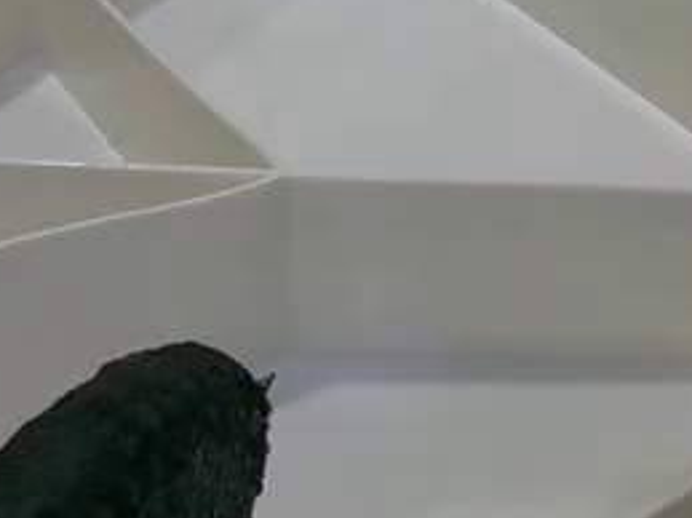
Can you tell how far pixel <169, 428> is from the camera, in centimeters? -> 8.2 centimeters.
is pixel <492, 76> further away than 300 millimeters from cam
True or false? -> False.
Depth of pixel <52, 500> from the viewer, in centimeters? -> 7.1 centimeters.
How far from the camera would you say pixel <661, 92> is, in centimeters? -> 24.0 centimeters.
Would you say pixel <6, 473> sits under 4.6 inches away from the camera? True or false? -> True.
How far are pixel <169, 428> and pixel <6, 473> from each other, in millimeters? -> 11 millimeters.
